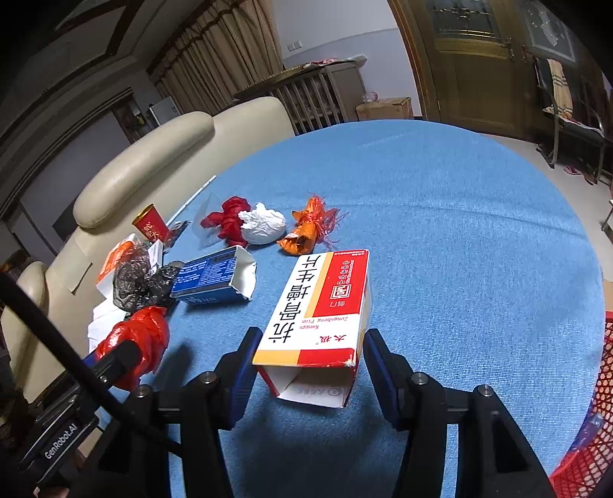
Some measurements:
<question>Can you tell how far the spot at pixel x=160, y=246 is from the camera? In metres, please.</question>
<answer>about 0.417 metres</answer>
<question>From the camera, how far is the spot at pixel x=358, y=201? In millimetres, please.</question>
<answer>about 291 millimetres</answer>
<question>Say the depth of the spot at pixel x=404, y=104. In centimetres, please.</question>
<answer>about 158.2 centimetres</answer>
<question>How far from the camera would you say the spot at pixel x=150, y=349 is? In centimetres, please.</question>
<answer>about 14.0 centimetres</answer>
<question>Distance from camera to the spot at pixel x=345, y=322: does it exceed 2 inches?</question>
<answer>yes</answer>
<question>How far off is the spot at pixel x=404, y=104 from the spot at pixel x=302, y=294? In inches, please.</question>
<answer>about 88.0 inches</answer>
